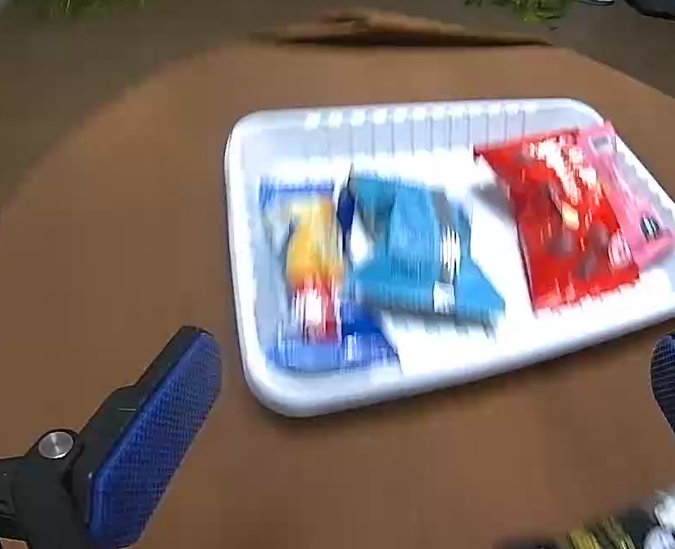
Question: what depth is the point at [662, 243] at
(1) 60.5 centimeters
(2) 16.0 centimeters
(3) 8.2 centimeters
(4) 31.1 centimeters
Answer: 4

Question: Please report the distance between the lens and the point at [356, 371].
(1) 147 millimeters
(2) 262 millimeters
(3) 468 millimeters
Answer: 2

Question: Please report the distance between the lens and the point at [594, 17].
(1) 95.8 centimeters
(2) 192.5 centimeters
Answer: 2

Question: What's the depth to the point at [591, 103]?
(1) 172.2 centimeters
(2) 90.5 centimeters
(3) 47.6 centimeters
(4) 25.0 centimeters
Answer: 3

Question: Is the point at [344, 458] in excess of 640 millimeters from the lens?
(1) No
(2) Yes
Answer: 1

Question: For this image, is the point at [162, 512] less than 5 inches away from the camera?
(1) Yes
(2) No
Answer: 2

